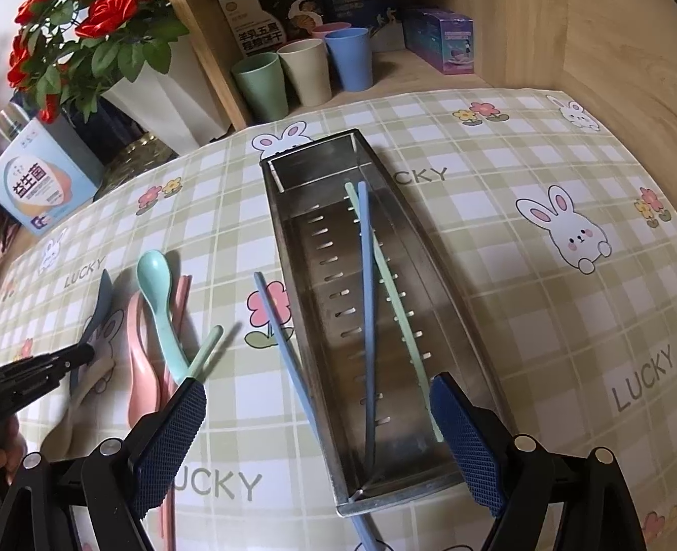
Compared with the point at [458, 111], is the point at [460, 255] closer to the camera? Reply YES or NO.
YES
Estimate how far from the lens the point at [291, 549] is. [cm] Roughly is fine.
approximately 14cm
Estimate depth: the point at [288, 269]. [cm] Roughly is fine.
approximately 20cm
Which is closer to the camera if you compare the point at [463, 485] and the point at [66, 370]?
the point at [463, 485]
